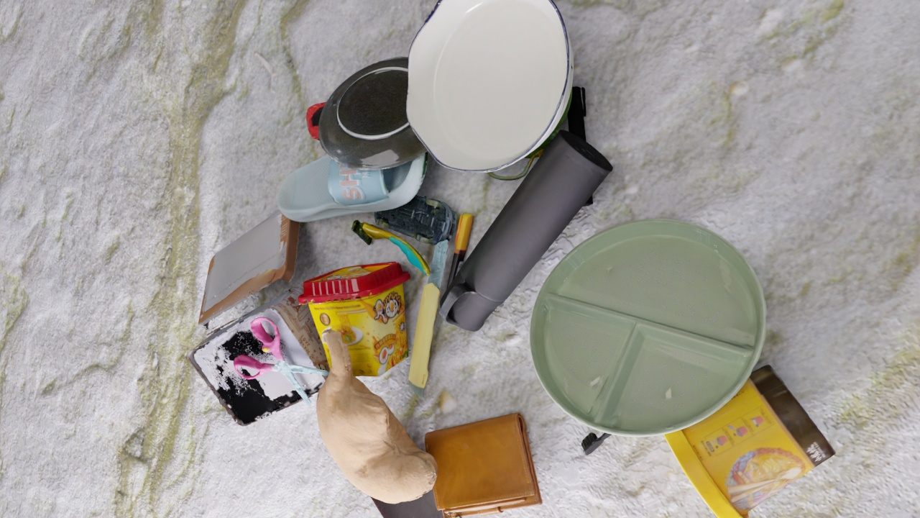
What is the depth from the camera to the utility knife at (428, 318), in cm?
80.5
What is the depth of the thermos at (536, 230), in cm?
71.4
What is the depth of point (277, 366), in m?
0.806
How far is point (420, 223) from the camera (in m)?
0.801
